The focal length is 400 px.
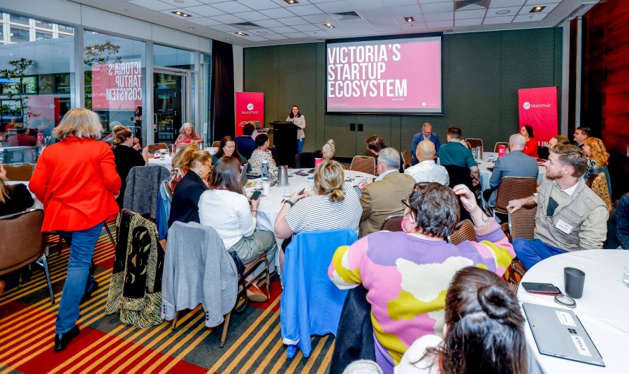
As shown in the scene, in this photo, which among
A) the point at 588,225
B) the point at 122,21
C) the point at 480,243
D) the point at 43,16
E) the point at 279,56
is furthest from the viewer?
the point at 279,56

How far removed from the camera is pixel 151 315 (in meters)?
2.96

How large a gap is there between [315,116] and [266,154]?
677 centimetres

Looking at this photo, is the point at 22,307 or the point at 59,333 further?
the point at 22,307

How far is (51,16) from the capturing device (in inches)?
273

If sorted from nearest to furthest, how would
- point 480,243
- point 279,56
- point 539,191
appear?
point 480,243
point 539,191
point 279,56

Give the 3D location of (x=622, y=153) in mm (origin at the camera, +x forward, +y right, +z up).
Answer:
(5598, 4355, 479)

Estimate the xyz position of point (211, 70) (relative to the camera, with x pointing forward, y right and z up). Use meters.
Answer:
(11.23, -2.92, 3.30)

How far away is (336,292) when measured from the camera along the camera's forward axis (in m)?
2.54

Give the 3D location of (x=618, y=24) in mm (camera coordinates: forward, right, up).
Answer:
(5625, 4327, 2320)

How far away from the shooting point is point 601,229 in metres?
2.45

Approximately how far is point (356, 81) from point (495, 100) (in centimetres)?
352

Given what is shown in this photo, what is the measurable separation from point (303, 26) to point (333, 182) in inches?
295

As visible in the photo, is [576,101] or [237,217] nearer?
[237,217]

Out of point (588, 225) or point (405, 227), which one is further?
point (588, 225)

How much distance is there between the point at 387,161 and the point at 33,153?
21.3 ft

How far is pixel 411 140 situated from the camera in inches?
421

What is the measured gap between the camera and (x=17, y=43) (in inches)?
261

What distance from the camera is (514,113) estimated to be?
32.2 ft

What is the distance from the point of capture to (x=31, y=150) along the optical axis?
6.92 m

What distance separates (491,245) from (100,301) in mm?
3168

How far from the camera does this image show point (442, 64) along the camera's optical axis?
959 cm

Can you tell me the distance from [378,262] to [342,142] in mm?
10233
